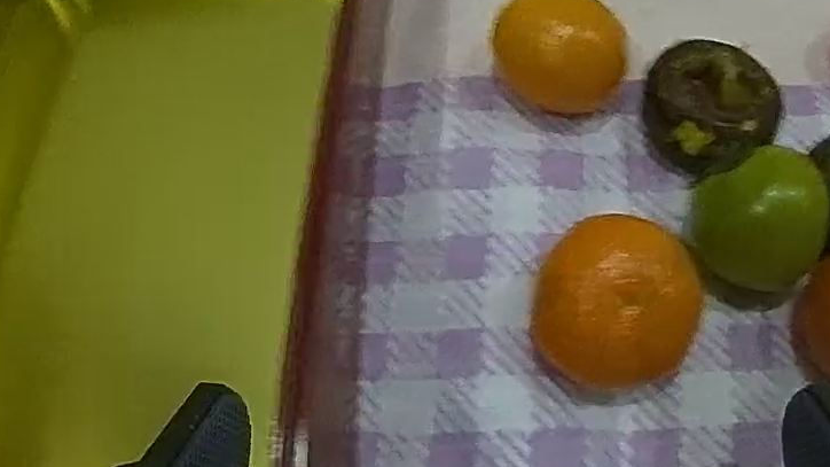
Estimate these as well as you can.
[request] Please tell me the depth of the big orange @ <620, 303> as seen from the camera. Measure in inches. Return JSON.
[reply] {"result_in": 5.9}
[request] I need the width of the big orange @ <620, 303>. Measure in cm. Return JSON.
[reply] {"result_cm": 3.8}
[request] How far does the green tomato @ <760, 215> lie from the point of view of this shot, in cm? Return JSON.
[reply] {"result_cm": 16.1}
